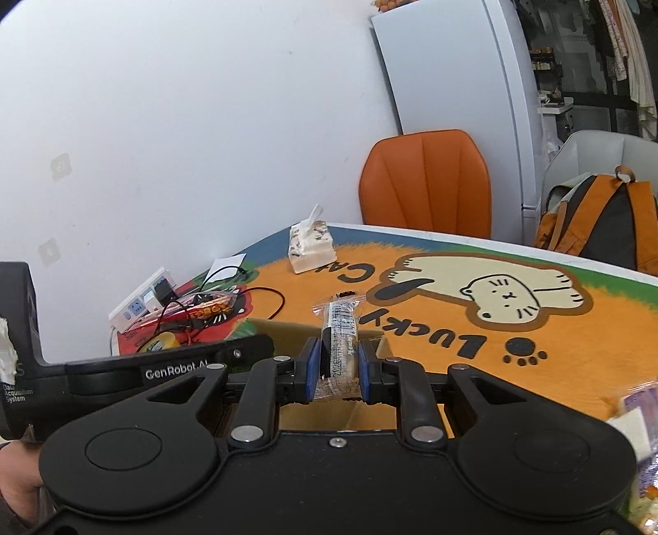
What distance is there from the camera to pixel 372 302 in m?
0.458

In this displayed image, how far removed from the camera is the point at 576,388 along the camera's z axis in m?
0.223

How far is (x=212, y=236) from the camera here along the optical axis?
78.4 cm

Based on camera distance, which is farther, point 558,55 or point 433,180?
point 558,55

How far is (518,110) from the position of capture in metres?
0.784

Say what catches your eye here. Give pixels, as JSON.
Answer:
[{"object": "clear-wrapped snack bar", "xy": [339, 336]}]

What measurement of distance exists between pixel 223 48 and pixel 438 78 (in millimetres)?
733

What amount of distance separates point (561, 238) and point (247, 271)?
2.476 ft

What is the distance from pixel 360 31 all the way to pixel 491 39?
0.513 meters

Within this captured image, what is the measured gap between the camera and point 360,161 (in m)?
1.073

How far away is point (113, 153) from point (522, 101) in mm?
1190

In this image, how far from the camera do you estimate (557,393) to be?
0.752 ft

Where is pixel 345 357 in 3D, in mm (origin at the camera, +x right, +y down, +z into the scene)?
(3, 36, 124)

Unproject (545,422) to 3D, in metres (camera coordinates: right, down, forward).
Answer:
(0.047, 0.034, 0.052)

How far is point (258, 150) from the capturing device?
81.8 cm

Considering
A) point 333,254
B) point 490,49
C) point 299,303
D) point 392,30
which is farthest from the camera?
point 392,30

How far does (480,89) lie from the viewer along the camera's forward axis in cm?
83.2

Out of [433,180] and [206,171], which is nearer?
[206,171]
